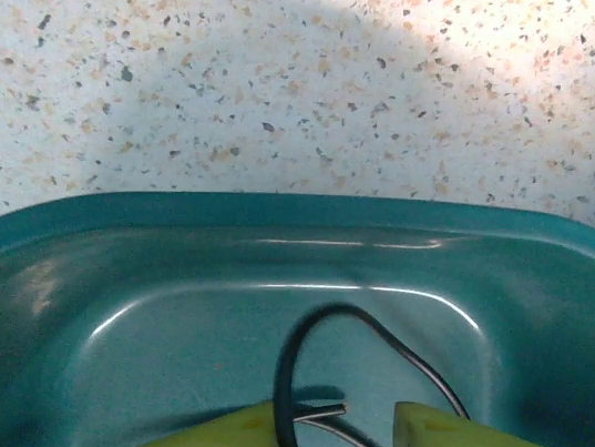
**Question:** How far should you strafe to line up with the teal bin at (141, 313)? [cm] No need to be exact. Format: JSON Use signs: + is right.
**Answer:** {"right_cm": -6}

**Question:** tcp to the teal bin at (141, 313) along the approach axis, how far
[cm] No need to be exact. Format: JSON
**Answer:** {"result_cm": 3}

